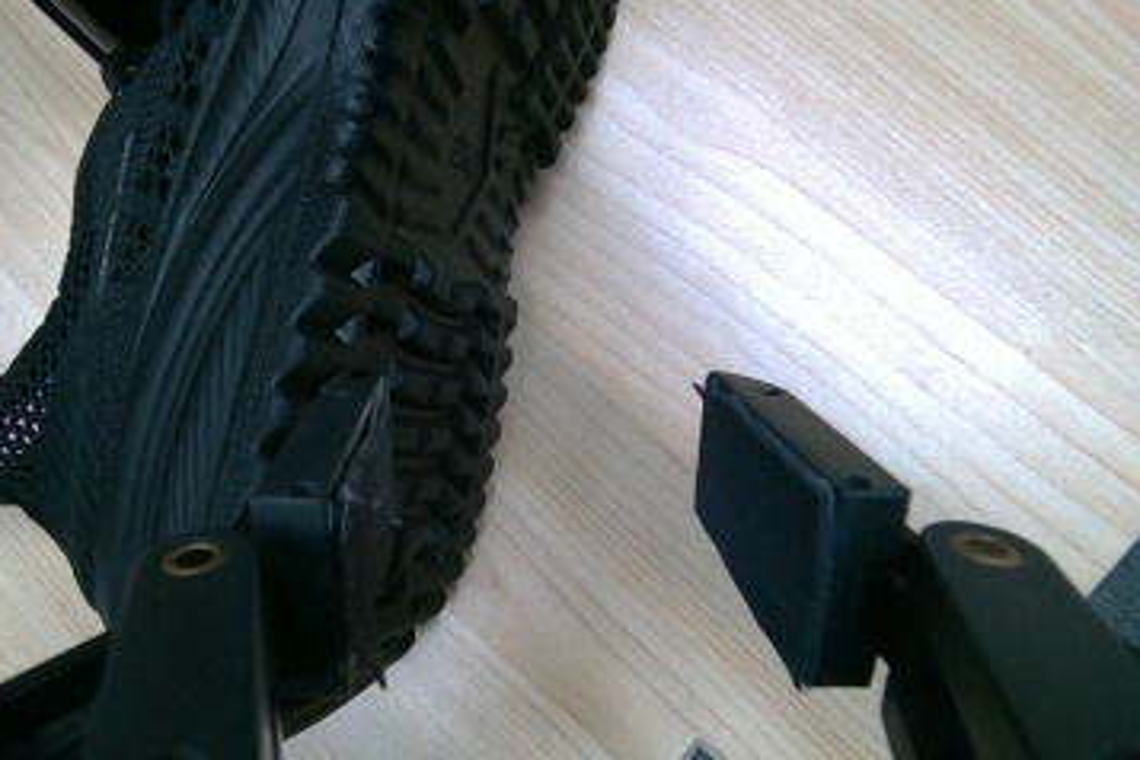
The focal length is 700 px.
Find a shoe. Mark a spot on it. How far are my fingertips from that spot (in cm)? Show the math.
Where the fingertips would meet: at (545, 417), depth ≈ 11.2 cm
Shoe: at (324, 142), depth ≈ 10.6 cm
Forward = object depth - fingertip depth = 10.6 - 11.2 = -0.6 cm
Right of the fingertips ≈ -3.4 cm
Down from the fingertips ≈ -4.2 cm
Straight-line distance = √(forward² + right² + down²) = √((-0.6)² + (-3.4)² + (-4.2)²) = 5.4 cm
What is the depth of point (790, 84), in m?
0.185
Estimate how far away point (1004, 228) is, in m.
0.174
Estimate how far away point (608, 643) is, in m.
0.171
